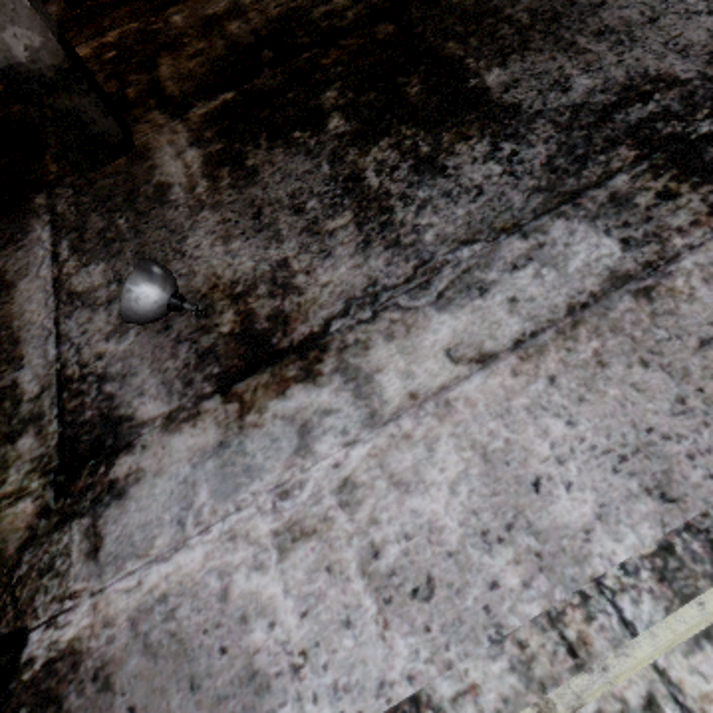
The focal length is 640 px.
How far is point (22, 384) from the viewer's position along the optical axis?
4.25 meters

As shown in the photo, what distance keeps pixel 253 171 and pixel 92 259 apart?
1347 mm

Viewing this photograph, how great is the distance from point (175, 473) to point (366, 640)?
135 cm

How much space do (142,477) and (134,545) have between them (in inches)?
14.3

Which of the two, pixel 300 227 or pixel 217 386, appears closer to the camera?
pixel 217 386

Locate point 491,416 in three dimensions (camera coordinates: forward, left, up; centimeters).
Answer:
(284, -62, -26)

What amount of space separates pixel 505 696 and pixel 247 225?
336 centimetres

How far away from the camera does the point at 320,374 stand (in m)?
3.38

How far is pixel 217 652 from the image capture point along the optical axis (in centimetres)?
267

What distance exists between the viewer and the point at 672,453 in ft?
7.95

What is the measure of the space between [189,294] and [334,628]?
2430 millimetres

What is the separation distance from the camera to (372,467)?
292cm

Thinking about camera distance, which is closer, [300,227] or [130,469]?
[130,469]

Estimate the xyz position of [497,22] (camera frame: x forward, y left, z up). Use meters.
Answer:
(5.16, -1.21, 2.87)

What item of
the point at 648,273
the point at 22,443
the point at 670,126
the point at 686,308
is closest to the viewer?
the point at 686,308

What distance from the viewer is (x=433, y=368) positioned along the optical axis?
313 cm

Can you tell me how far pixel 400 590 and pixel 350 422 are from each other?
0.86m

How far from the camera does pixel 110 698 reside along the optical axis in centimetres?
273

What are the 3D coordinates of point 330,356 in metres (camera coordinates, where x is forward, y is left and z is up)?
(3.44, 0.12, 0.01)

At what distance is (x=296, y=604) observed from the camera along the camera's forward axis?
2.66 metres

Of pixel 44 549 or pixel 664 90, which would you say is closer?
pixel 44 549

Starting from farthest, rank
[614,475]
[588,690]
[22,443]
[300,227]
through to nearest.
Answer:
[300,227] → [22,443] → [614,475] → [588,690]

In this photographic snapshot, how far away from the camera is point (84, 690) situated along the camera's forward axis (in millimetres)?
2796
